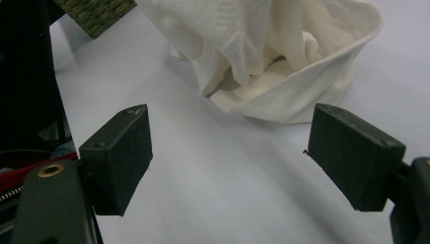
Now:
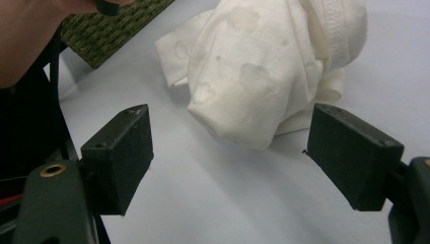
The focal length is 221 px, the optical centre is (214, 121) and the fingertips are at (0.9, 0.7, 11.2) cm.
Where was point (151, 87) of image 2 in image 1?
[153, 65]
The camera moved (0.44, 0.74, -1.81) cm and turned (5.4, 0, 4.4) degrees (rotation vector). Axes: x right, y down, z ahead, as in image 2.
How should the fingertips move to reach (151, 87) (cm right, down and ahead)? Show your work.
In image 1: (153, 65)
Lens distortion: small
Without the rotation = (153, 65) rotated by (-5.4, 0, -4.4) degrees = (151, 91)
Parallax in y = 91 - 87 = 4 px, too small to triangulate
Estimated depth ≈ 28.5 cm
Right of the camera = (x - centre x) · depth / focal length = (151 - 214) · 28.5 / 221 = -8.1 cm
Down from the camera = (y - centre y) · depth / focal length = (87 - 121) · 28.5 / 221 = -4.4 cm
Offset = (right, down, depth) - fingertips = (-8.1, -4.4, 28.5) - (0.9, 0.7, 11.2) = (-9.0, -5.1, 17.3) cm
Between the fingers? no
